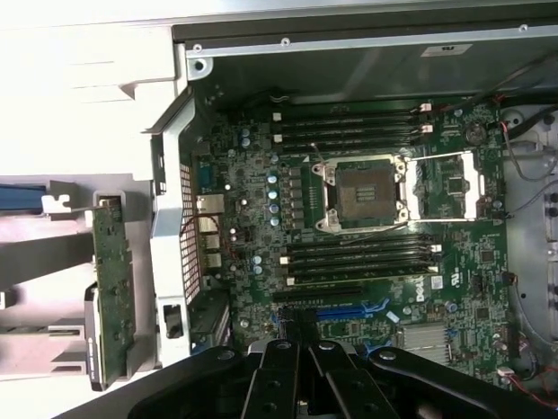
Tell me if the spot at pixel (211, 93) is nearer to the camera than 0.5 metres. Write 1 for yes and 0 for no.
1
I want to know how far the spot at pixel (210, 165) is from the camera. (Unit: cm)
34.5
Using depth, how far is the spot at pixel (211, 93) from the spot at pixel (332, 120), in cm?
12.9
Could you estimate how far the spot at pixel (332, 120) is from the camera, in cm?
34.8
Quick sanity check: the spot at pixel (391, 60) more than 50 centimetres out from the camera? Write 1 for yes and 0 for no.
0
